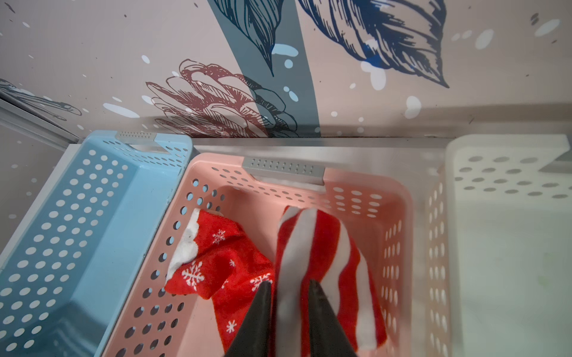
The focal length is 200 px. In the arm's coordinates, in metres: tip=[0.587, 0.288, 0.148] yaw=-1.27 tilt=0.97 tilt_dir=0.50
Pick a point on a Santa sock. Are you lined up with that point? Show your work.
Santa sock: at (219, 268)
Where the gripper would land if lowered vertically: (288, 290)
Offset right in the image ≈ -0.091 m
Offset up in the image ≈ 0.016 m
Image right, in the arm's axes = (cos(yaw), sin(yaw)) = (cos(-1.27), sin(-1.27)) = (0.296, -0.955)
Image up, in the arm's axes = (-sin(yaw), cos(yaw)) = (0.955, 0.296)
Move = offset right × image right + offset up × image up = -0.091 × (0.296, -0.955) + 0.016 × (0.955, 0.296) = (-0.012, 0.092) m
Goal = tip + move = (0.587, 0.288) + (-0.012, 0.092) = (0.575, 0.380) m
Length of the move = √((-0.012)² + 0.092²) = 0.093 m
Lined up (within 0.02 m)? 0.093 ≥ 0.02, so no
